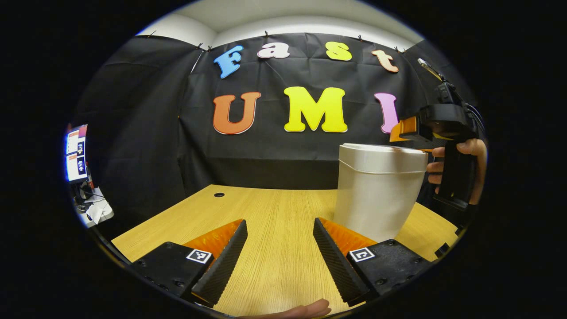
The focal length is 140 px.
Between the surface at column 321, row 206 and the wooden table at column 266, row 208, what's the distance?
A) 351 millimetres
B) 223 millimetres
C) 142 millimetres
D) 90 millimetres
B)
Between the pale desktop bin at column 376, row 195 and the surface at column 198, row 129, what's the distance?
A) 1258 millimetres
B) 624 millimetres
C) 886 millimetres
C)
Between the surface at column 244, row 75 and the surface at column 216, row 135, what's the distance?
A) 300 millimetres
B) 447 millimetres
B)
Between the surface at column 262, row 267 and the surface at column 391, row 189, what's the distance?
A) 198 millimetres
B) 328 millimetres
B)
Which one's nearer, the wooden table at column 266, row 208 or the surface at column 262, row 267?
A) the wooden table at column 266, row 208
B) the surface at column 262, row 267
B)
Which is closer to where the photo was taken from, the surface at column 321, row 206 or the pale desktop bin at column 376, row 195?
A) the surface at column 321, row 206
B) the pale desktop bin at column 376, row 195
B)
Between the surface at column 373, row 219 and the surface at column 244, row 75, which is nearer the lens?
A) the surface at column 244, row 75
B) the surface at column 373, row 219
B)
